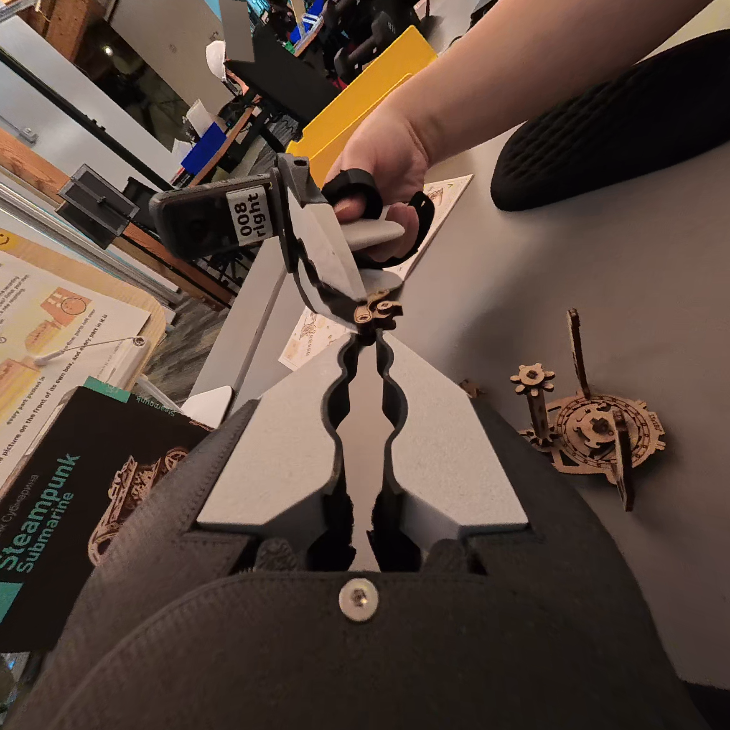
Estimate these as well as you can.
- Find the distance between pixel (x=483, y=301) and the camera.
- 287 mm
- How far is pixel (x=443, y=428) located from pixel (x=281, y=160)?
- 198 mm
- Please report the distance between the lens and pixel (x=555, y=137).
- 302 mm
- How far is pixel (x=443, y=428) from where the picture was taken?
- 85 mm
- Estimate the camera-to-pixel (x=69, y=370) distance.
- 371 mm
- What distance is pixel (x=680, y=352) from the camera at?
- 179 mm
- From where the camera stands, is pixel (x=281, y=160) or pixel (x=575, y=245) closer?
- pixel (x=281, y=160)
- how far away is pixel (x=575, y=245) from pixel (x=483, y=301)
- 77 mm
